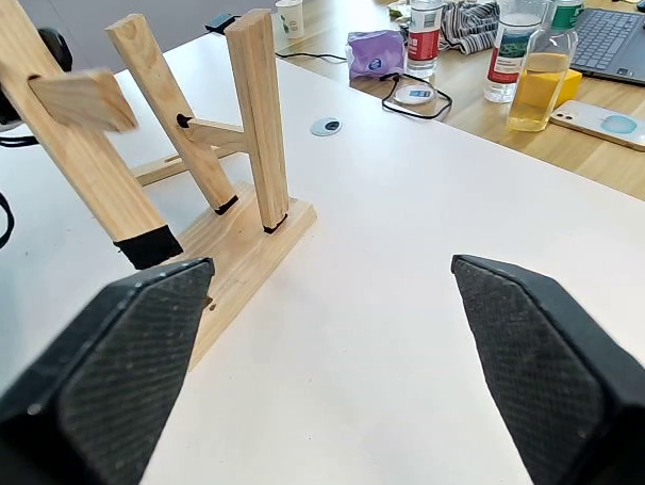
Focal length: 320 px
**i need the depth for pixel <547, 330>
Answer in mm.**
59 mm

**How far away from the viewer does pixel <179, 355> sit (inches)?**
3.2 in

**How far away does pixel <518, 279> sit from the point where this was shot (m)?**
0.070 m

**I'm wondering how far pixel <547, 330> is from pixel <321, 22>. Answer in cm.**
116.7 cm

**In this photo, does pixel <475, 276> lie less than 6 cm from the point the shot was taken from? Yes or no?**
No

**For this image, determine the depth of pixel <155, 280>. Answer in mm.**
74 mm

